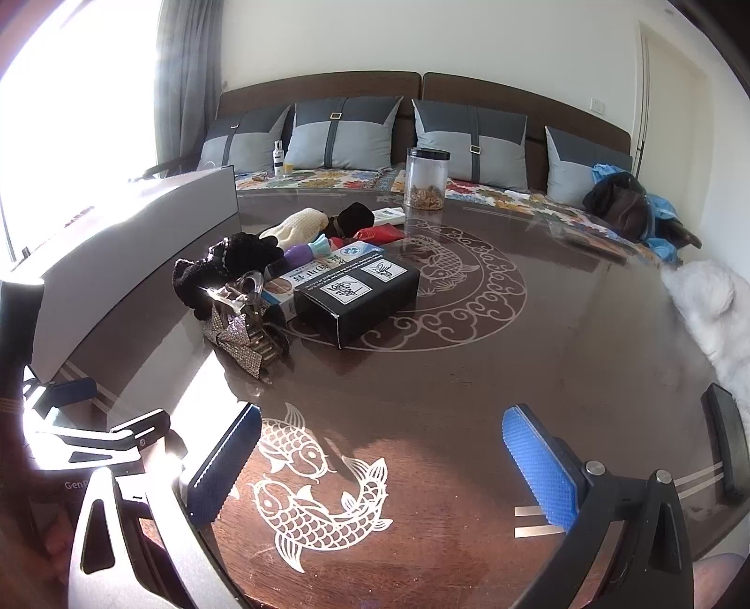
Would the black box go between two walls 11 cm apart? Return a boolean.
true
